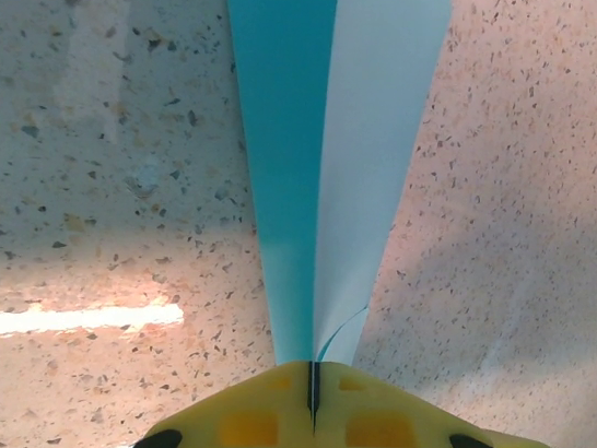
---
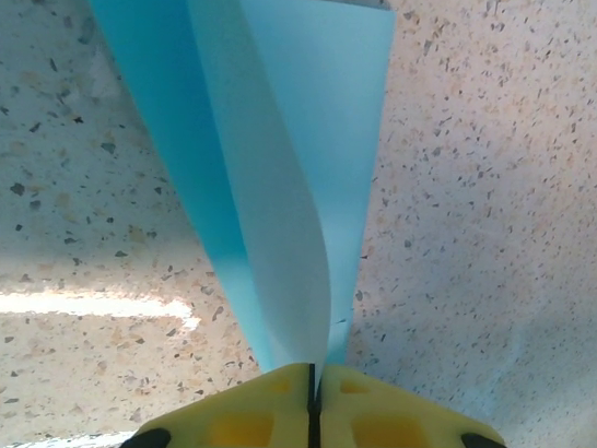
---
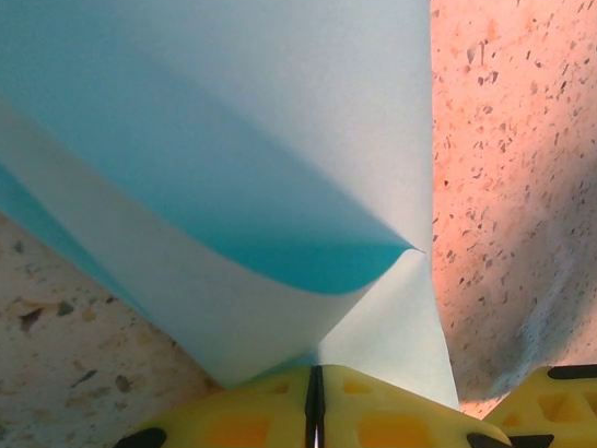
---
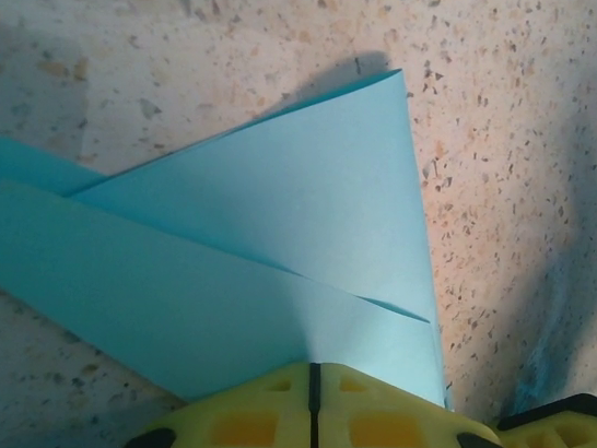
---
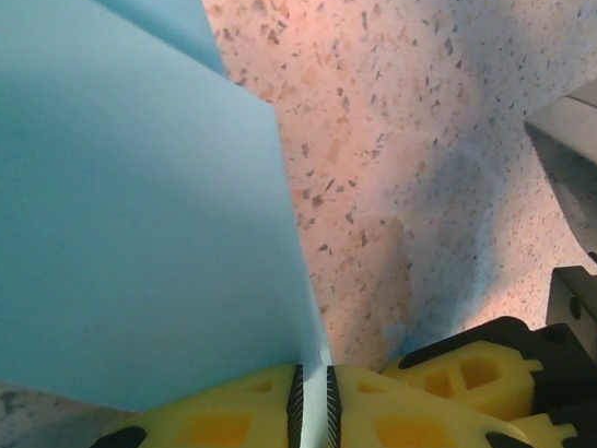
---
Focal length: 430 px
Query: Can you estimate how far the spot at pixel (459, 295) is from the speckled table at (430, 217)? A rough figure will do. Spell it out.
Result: five centimetres
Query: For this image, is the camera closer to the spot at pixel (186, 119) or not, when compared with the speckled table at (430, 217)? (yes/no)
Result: yes
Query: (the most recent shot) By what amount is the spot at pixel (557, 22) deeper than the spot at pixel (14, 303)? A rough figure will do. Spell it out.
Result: ten centimetres
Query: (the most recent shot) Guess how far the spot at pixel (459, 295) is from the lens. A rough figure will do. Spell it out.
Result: sixteen centimetres
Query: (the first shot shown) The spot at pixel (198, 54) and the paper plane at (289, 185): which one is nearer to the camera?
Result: the spot at pixel (198, 54)
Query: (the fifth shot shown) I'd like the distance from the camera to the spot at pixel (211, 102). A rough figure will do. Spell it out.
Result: seven centimetres
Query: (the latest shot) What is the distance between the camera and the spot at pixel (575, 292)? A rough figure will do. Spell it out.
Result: twelve centimetres
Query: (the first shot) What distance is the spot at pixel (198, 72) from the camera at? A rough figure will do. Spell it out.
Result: ten centimetres
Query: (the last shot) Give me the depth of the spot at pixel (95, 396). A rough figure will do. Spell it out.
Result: seven centimetres
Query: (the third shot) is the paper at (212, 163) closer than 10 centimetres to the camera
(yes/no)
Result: yes
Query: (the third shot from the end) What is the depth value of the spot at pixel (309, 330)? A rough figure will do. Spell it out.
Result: nine centimetres
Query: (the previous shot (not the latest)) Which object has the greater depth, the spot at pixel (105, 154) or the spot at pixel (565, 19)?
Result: the spot at pixel (565, 19)
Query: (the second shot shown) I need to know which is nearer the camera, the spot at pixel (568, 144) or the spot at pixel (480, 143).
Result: the spot at pixel (480, 143)
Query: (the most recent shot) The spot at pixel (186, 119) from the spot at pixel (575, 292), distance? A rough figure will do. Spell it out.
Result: twelve centimetres
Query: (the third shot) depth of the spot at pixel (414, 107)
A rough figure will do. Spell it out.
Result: eight centimetres
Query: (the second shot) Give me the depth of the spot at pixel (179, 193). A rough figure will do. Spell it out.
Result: eleven centimetres
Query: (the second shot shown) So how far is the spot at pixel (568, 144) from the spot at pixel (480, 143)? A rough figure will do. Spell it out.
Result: six centimetres
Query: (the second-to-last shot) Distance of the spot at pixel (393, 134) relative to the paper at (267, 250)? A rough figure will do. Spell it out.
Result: four centimetres
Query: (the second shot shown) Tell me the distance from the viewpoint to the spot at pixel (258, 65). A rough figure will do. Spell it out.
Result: nine centimetres
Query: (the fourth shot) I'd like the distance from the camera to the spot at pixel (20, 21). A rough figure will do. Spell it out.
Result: five centimetres
